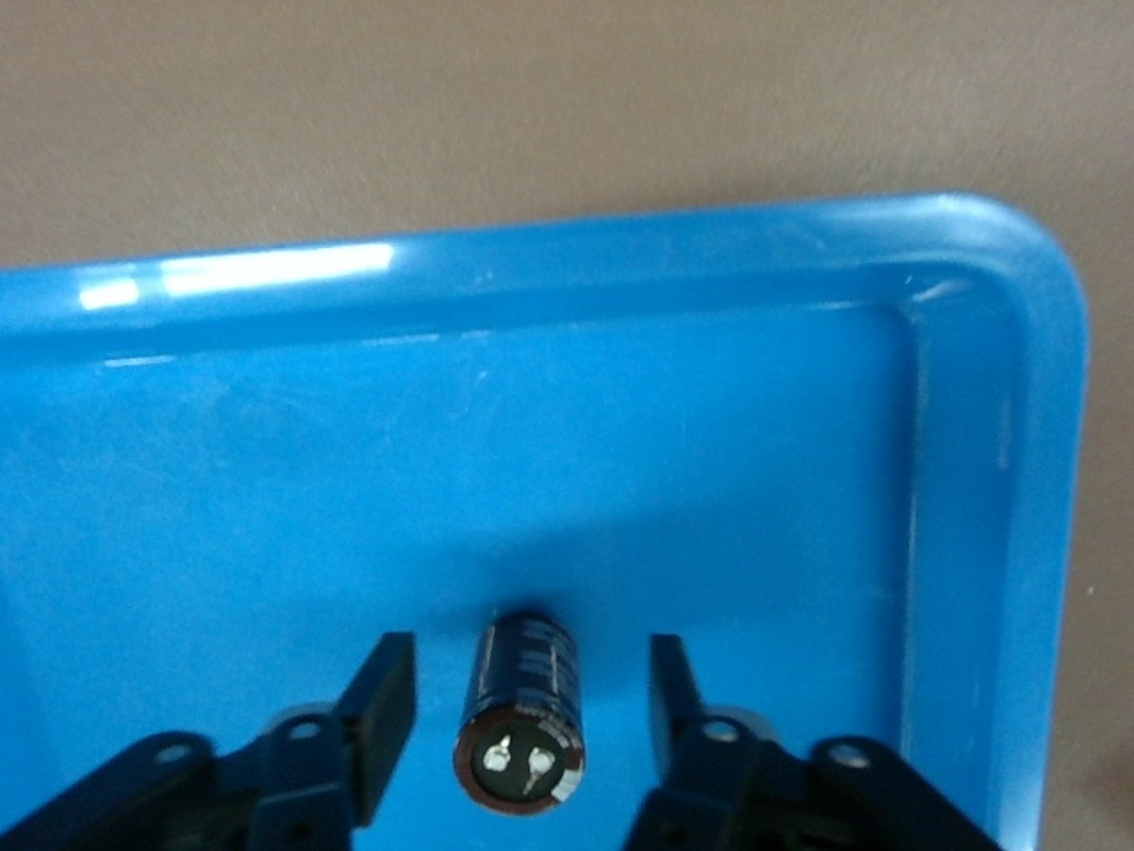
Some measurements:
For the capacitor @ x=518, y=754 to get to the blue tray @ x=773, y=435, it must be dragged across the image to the right.
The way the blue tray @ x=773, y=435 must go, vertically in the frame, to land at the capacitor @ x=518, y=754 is down.
